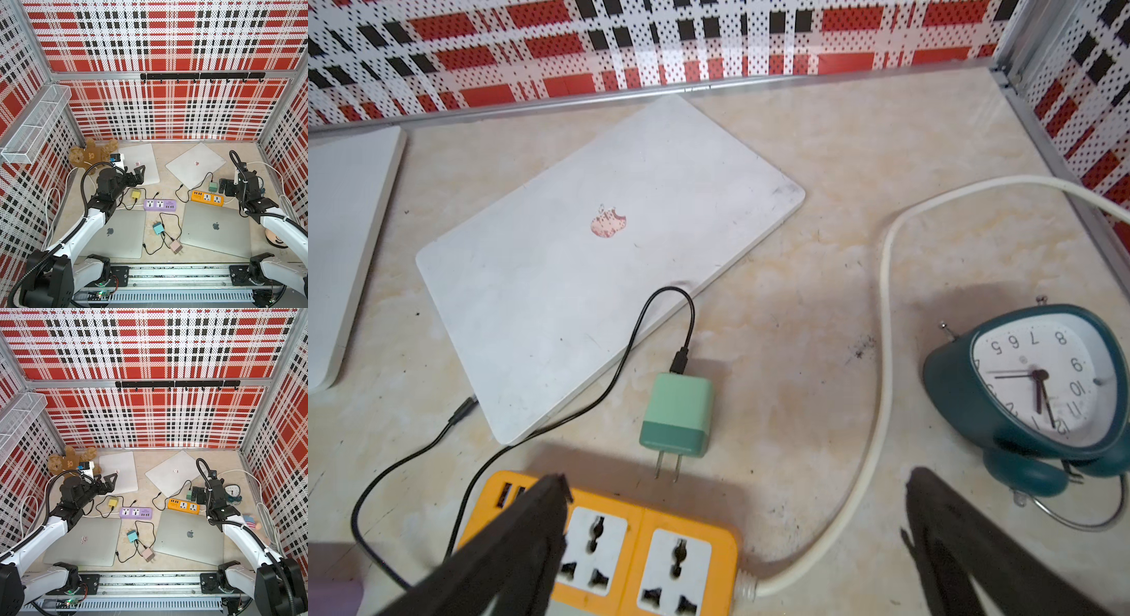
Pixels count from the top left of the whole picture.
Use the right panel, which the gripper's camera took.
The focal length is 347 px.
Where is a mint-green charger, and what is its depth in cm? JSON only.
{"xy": [677, 416], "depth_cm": 22.7}
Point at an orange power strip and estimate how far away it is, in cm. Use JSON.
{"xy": [641, 547], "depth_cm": 19.2}
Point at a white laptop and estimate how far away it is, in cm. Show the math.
Position in the image: (554, 279)
Edges: (457, 356), (734, 137)
Span in the image = sqrt((734 - 457)^2 + (356 - 137)^2) = 353 px
Physical span ≈ 30.7 cm
Depth = focal length * physical span / span in the image = 347 * 30.7 / 353 = 30.2 cm
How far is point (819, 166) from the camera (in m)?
0.350
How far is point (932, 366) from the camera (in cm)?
23.6
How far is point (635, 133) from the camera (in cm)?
37.3
